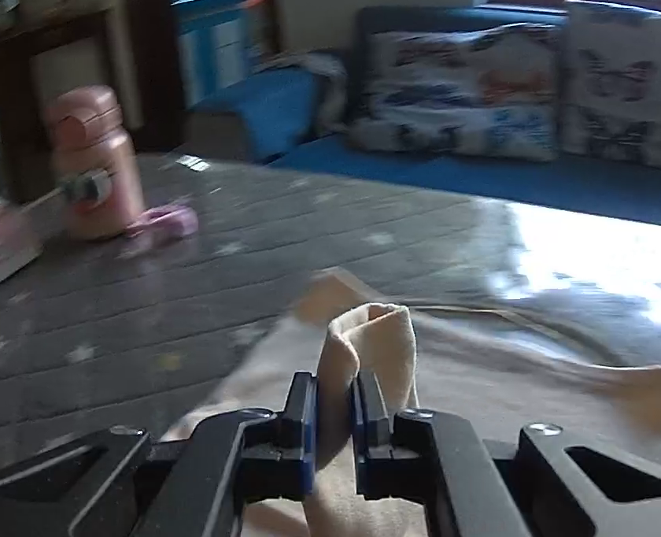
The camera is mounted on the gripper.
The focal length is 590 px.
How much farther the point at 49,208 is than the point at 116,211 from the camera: 9 centimeters.
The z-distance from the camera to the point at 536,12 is 173 centimeters.
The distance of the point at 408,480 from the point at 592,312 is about 38 centimeters.
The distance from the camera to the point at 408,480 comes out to 9 centimeters.
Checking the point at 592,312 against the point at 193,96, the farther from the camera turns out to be the point at 193,96.
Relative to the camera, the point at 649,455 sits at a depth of 29 centimeters.
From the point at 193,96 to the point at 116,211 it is 294 centimeters.
